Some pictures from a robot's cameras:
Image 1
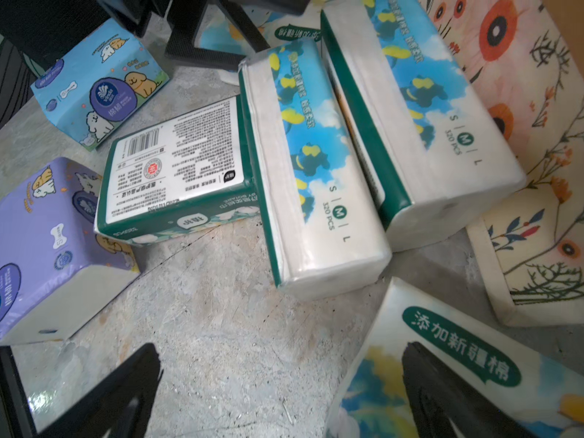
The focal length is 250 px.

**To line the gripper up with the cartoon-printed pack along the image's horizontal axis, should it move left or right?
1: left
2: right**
1

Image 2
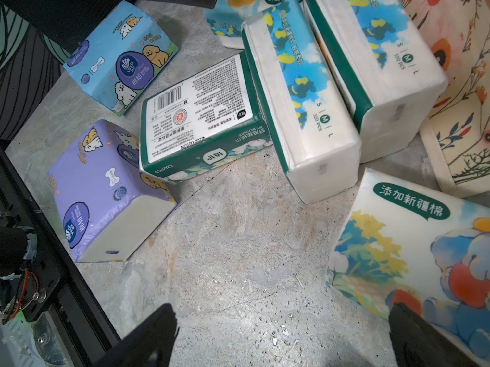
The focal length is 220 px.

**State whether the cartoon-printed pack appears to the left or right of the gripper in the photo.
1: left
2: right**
1

